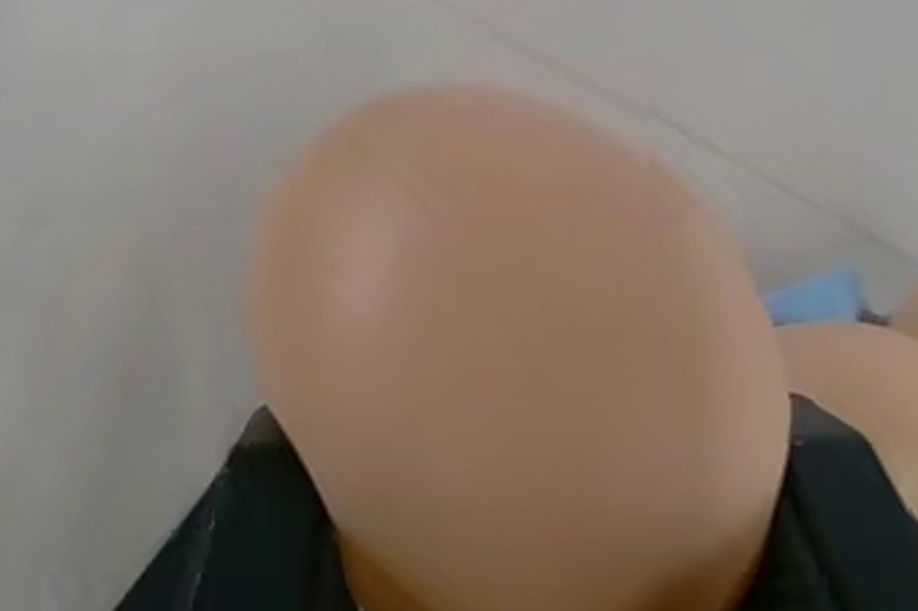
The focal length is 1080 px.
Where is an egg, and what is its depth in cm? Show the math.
Location: (520, 367)
Edge pixels: (308, 471), (748, 278)
Size in pixels = sqrt((748 - 308)^2 + (471 - 278)^2) = 480 px
Real size: about 3.3 cm
Depth = focal length * real size / size in pixels = 1080 * 3.3 / 480 = 7.4 cm
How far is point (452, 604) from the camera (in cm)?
6.9
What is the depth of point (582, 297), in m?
0.070
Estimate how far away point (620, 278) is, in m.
0.072
